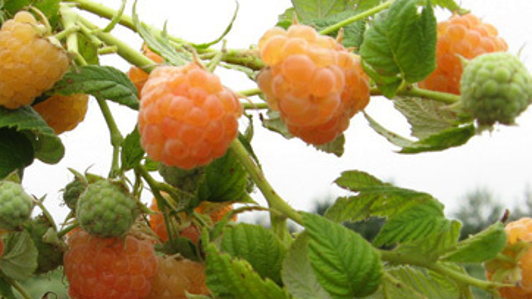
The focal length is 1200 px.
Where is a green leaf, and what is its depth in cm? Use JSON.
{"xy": [265, 298], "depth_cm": 26.3}
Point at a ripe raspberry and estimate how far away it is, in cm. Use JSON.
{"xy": [312, 83], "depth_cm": 25.4}
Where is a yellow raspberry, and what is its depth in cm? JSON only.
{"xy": [21, 62], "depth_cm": 28.4}
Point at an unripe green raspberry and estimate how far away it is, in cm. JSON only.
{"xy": [495, 89], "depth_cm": 25.0}
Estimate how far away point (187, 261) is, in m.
0.309
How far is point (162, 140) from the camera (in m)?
0.256
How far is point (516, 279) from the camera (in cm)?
28.8
